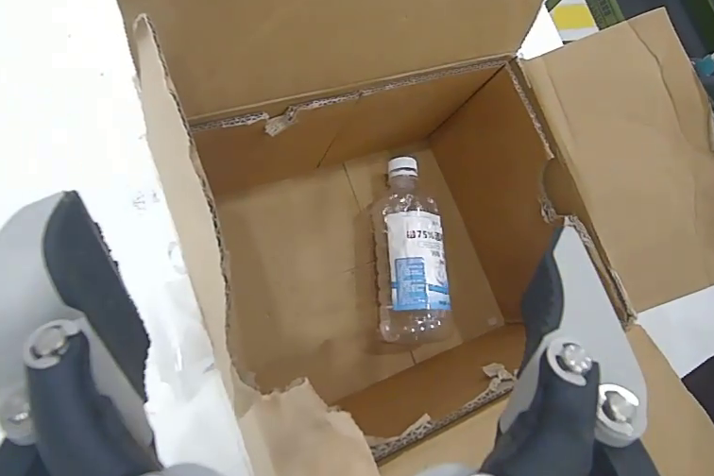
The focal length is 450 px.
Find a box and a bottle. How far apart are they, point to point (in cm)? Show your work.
Box: at (298, 49), depth: about 28.4 cm
Bottle: at (412, 275), depth: about 38.3 cm
Offset in the image plane: about 18.1 cm
Depth offset = 38.3 - 28.4 = 9.9 cm
Distance = sqrt(offset in the image plane^2 + depth offset^2) = sqrt(18.1^2 + 9.9^2) = 20.6 cm
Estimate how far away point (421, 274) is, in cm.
38.2
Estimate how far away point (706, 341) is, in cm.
134.3
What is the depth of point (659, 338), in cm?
130.0
